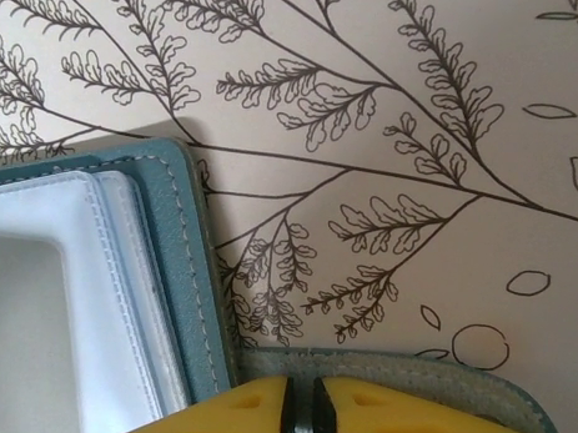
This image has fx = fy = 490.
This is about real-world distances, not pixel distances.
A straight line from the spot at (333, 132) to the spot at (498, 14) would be 2.9 centimetres long.
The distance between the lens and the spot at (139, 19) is 8.2 centimetres.
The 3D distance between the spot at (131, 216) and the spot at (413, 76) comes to 5.3 centimetres.
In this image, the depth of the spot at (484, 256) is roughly 7.6 centimetres.
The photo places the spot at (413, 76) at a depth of 7.1 centimetres.
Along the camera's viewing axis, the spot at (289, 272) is 8.7 centimetres out.
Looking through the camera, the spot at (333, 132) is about 7.8 centimetres away.
